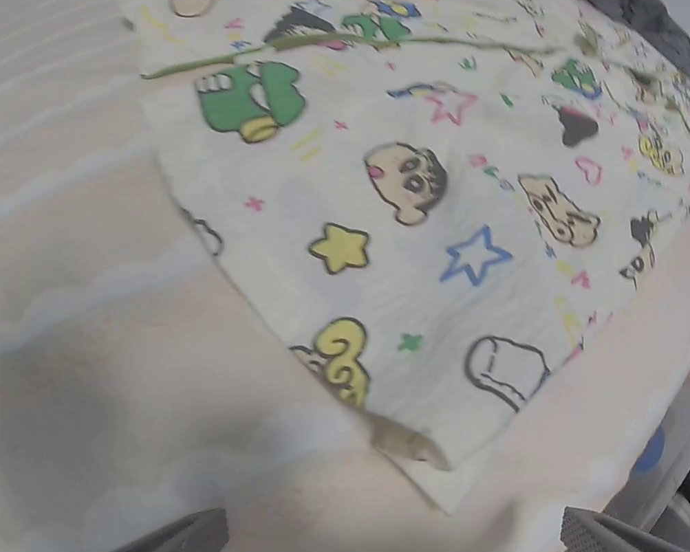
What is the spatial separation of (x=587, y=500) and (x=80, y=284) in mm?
212

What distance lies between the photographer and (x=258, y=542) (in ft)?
0.272

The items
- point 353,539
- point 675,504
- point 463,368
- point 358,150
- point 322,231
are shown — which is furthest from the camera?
point 675,504

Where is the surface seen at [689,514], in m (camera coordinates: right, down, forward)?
(0.376, 0.247, 0.220)

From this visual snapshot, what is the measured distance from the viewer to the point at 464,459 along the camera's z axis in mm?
101

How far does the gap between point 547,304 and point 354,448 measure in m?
0.099

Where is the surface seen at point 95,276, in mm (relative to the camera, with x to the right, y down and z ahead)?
(-95, -3, 124)

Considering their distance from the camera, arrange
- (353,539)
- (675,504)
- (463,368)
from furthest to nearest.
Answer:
(675,504) > (463,368) > (353,539)

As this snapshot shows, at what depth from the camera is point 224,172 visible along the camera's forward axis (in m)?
0.146

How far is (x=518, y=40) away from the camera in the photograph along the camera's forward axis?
0.298m

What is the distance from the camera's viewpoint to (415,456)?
100 millimetres

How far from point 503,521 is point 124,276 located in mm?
161

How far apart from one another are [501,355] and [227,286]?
4.02 inches

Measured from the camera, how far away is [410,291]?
129 millimetres

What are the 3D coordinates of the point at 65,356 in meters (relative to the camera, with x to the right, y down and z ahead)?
(-0.098, 0.023, 0.106)

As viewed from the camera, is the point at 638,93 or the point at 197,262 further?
the point at 638,93

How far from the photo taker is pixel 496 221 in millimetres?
153

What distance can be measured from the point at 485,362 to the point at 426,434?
1.38 inches

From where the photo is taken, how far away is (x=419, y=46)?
9.38 inches

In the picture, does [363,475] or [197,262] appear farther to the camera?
[197,262]

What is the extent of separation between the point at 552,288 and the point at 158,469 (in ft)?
0.534

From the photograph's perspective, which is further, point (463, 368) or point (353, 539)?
point (463, 368)

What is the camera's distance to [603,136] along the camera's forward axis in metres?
0.216
